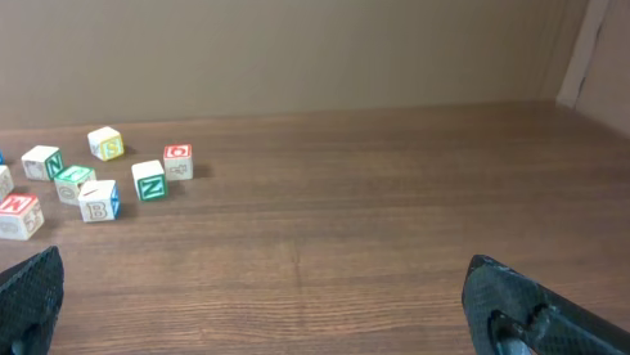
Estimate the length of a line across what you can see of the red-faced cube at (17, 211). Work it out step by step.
Real span ≈ 4.2 cm
Edge pixels: (17, 194), (17, 239)
Span in the image = 239 − 194 = 45 px
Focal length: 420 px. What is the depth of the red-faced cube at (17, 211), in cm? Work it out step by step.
Depth = focal length × real span / span in the image = 420 × 4.2 / 45 = 39.2 cm
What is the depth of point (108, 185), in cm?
41.5
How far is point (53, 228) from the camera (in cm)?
40.5
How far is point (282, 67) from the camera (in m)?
0.612
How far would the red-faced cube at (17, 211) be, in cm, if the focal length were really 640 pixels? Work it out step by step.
Depth = focal length × real span / span in the image = 640 × 4.2 / 45 = 59.7 cm
